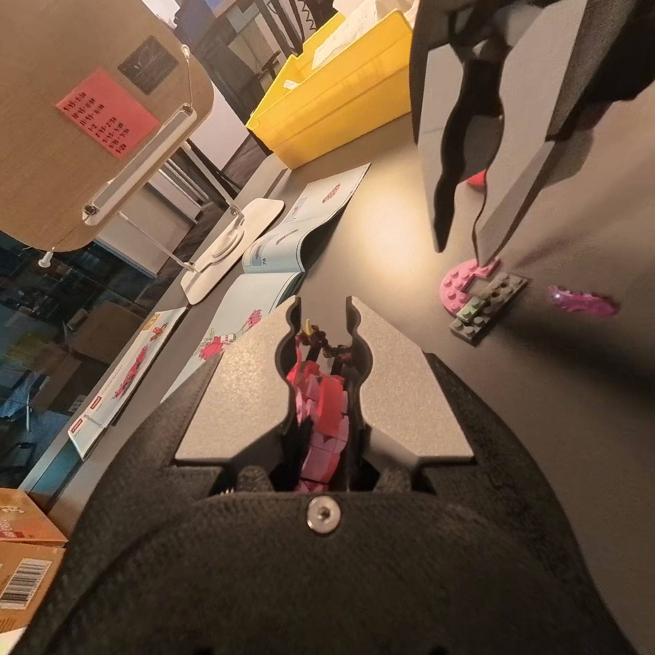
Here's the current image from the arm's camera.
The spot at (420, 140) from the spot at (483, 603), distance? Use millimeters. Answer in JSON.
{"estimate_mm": 192}

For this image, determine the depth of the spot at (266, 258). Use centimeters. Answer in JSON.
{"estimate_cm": 34.1}

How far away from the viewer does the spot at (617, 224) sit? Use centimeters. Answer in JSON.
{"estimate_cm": 15.3}

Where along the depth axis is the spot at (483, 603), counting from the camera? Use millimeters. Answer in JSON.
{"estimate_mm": 41}

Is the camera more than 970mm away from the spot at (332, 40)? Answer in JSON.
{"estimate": false}

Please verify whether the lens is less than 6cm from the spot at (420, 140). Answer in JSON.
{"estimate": false}

